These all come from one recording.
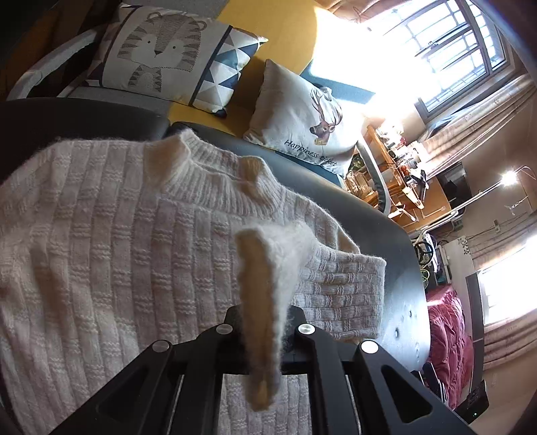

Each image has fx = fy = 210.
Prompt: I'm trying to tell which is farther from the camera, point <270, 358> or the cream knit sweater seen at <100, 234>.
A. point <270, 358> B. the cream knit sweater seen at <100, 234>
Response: B. the cream knit sweater seen at <100, 234>

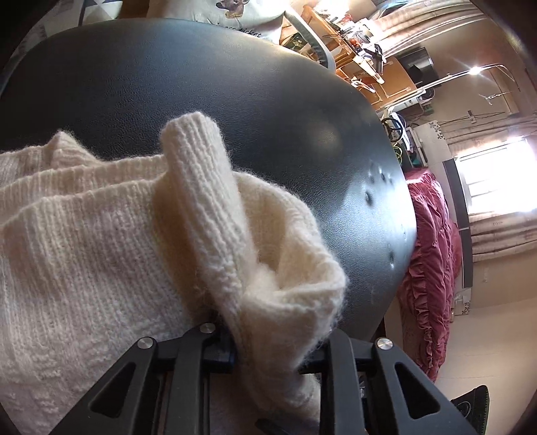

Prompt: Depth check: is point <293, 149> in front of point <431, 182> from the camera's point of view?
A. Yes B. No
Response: A. Yes

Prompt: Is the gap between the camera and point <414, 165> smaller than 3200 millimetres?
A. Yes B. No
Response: A. Yes

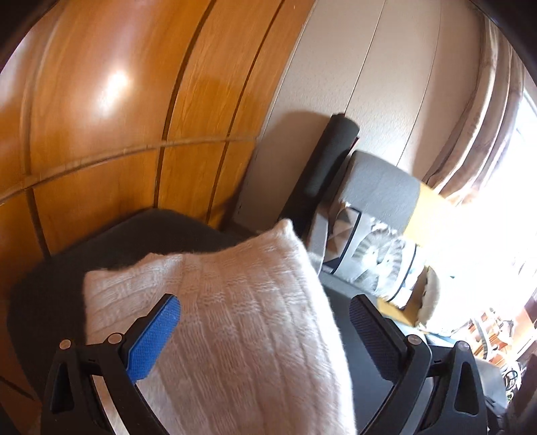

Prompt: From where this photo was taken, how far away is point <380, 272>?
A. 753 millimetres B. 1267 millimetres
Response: A. 753 millimetres

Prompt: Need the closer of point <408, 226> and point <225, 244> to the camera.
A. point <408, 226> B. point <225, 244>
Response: B. point <225, 244>

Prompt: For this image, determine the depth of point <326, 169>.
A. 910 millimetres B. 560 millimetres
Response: A. 910 millimetres

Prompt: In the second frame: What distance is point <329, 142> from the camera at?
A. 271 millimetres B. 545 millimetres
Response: A. 271 millimetres

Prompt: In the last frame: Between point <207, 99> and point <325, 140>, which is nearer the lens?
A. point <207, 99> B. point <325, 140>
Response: A. point <207, 99>

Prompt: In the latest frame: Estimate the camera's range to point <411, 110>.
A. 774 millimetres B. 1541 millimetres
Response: A. 774 millimetres

